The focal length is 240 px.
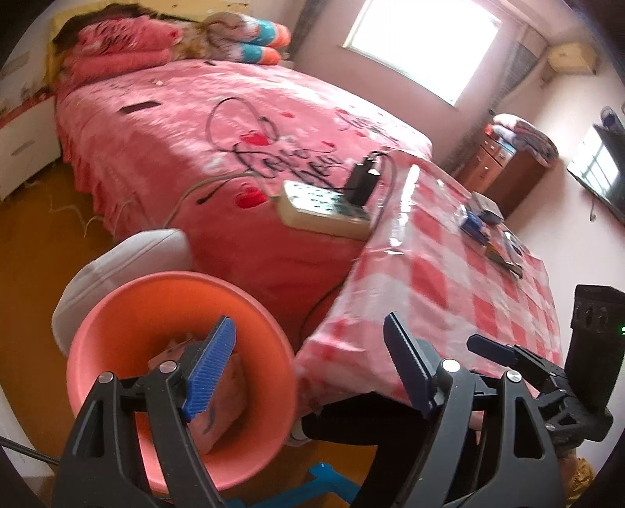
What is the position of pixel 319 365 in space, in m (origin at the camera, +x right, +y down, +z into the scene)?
(0.008, 0.089, 0.179)

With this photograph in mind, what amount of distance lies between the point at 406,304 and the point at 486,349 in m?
0.10

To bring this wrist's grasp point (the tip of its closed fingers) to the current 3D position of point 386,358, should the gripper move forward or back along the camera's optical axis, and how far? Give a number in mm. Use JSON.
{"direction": "forward", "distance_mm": 40}

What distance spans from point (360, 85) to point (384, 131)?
1.83 m

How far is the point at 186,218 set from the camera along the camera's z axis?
1.202 ft

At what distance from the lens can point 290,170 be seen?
0.46 metres

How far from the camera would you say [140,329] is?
0.684 ft

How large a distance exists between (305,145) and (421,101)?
2355mm

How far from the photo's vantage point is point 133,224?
45.0 centimetres

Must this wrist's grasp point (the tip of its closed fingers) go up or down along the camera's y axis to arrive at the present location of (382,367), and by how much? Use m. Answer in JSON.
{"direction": "down", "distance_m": 0.052}

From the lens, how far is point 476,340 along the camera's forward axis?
17.8 cm

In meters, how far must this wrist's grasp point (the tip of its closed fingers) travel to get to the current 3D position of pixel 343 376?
0.08

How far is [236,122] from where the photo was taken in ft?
1.83

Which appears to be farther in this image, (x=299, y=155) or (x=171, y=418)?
(x=299, y=155)

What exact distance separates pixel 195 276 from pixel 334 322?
14.1 centimetres

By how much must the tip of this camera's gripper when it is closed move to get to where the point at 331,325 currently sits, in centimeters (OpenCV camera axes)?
(1.9, 2.4, 6.3)

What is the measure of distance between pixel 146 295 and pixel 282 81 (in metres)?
1.29

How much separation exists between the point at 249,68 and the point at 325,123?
0.93m

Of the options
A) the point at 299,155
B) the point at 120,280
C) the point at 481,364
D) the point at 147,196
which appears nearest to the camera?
the point at 481,364

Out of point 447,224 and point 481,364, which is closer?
point 481,364

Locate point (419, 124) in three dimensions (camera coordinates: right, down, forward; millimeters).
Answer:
(1231, -1463, 2177)

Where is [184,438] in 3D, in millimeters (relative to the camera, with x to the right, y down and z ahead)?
(-32, 48, 42)

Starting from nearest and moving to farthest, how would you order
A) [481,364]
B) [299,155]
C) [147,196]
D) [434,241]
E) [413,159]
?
1. [481,364]
2. [434,241]
3. [147,196]
4. [413,159]
5. [299,155]

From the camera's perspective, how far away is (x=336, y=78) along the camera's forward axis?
87.81 inches

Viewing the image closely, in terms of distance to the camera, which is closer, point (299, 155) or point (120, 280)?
point (120, 280)

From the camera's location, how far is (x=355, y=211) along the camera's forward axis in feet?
1.27

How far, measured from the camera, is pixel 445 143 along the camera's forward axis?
84.82 inches
